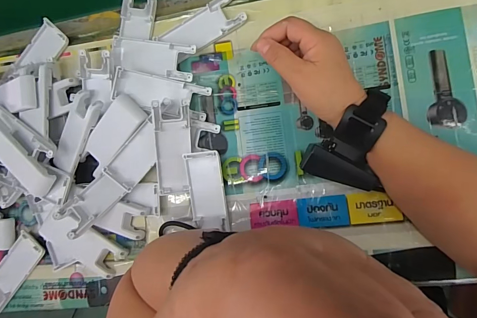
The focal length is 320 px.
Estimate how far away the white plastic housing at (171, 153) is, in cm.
34.4
